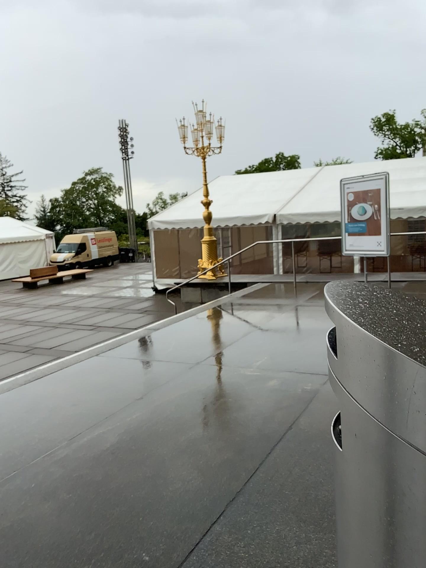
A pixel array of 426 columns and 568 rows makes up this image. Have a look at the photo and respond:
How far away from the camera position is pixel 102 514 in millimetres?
2406

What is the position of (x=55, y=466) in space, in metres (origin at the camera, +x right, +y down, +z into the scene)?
(-0.97, 1.13, 2.92)

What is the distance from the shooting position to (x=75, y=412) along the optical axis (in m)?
3.70

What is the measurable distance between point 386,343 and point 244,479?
2108 millimetres

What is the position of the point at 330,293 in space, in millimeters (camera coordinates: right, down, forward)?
(245, 22, 996)

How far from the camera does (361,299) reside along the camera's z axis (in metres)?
0.99

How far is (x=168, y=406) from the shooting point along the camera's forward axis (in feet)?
12.2

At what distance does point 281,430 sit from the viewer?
318 centimetres

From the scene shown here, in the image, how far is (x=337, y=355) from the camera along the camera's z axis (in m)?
0.89

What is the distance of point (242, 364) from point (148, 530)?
2.44m

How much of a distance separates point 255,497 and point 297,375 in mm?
1896

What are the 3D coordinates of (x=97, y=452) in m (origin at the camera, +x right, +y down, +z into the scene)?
(-0.75, 1.09, 3.05)

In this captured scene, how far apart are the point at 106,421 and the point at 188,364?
1.34 m

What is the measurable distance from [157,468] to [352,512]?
84.4 inches

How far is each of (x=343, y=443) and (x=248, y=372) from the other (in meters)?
3.40

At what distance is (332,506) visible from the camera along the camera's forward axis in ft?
7.58

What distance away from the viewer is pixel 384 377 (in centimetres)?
77

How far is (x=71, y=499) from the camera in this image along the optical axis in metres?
2.56
